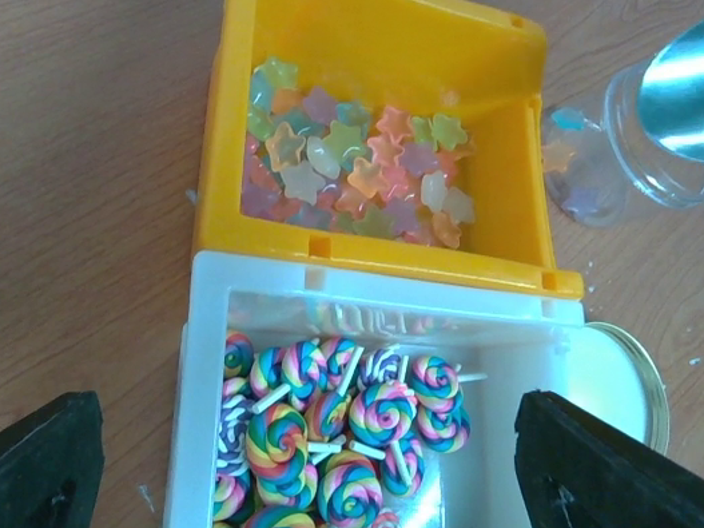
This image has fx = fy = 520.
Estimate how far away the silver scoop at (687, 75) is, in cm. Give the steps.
Physical size ≈ 4.6 cm
Opposite edges: (687, 31), (687, 158)
Size in pixels = 158 − 31 = 127 px
Depth = focal length × physical size / size in pixels = 520 × 4.6 / 127 = 18.8 cm
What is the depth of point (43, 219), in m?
0.203
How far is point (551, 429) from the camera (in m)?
0.081
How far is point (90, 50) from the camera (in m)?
0.229
